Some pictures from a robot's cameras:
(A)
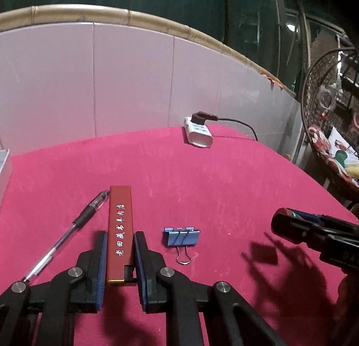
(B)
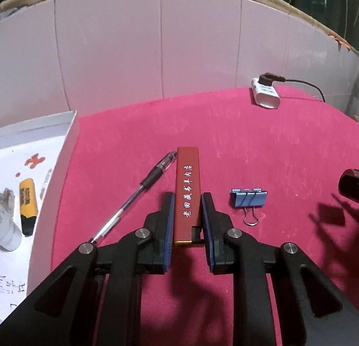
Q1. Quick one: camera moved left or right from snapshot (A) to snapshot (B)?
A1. left

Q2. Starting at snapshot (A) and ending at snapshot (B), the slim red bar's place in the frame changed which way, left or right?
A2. right

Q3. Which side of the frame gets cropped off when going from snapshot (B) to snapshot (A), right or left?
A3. left

